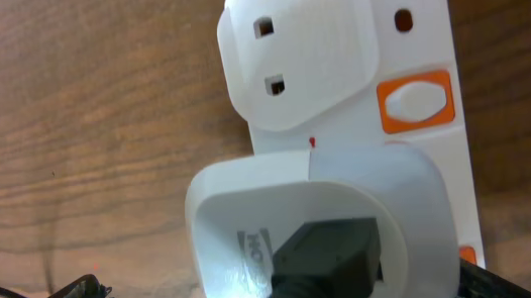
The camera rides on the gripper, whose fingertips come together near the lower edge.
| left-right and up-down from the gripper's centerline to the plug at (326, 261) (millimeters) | right by 12, then up by 38 |
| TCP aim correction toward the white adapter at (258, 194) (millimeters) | right by 2, then up by 33 |
